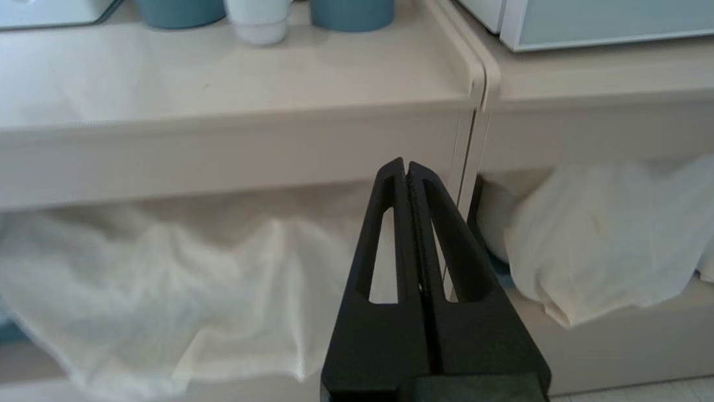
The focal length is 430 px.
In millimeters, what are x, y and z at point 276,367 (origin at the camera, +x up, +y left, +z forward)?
(-288, 139, 743)

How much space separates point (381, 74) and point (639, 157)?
339 millimetres

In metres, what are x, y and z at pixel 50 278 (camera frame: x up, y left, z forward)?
(-0.127, 0.499, 0.703)

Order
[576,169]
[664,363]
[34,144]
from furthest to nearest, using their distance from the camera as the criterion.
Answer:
1. [664,363]
2. [576,169]
3. [34,144]

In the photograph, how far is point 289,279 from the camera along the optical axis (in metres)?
0.704

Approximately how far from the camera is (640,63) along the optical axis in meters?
0.476

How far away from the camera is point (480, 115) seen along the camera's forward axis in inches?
17.41

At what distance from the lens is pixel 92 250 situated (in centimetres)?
70.3

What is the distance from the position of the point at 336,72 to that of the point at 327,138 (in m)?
0.082

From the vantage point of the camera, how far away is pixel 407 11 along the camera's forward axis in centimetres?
58.8

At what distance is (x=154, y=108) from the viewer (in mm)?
417

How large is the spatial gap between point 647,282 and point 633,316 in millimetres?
70

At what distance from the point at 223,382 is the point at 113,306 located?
22.7 cm

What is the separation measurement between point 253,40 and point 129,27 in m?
0.195

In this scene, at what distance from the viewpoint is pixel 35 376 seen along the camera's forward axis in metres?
0.730

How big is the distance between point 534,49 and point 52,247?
2.570 feet

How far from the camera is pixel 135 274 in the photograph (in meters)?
0.703

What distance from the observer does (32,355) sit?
2.468ft

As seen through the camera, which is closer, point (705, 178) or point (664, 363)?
point (705, 178)

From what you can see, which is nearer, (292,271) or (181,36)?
(181,36)

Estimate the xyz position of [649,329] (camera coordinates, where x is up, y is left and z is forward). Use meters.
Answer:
(-0.260, -0.593, 0.837)

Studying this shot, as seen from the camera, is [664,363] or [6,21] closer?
[6,21]

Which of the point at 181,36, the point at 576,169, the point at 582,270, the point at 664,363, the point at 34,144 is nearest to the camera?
the point at 34,144
